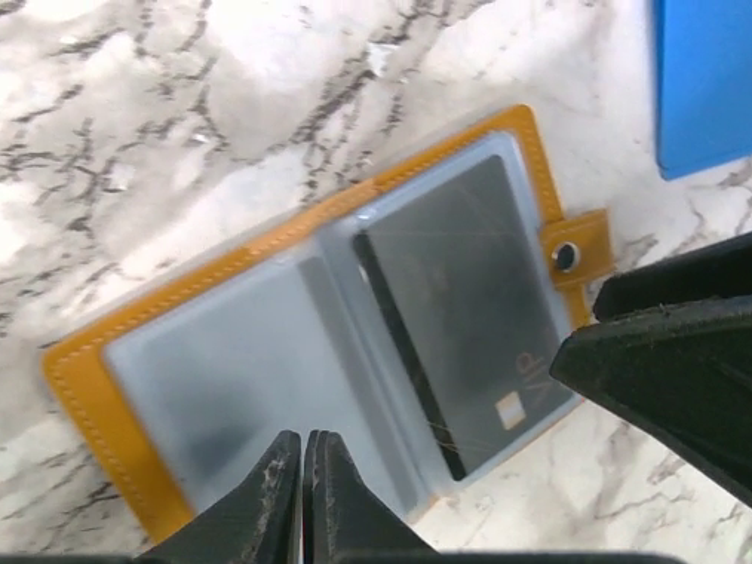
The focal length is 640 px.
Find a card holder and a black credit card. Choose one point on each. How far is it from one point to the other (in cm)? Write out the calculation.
Card holder: pixel (373, 325), depth ≈ 18.1 cm
Black credit card: pixel (447, 256), depth ≈ 18.6 cm
Offset across the image ≈ 3.0 cm
Depth offset = 18.6 − 18.1 = 0.5 cm
Distance = √(offset across the image² + depth offset²) = √(3.0² + 0.5²) = 3.0 cm
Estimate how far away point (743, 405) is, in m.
0.14
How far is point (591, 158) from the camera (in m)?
0.22
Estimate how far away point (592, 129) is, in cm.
21.7
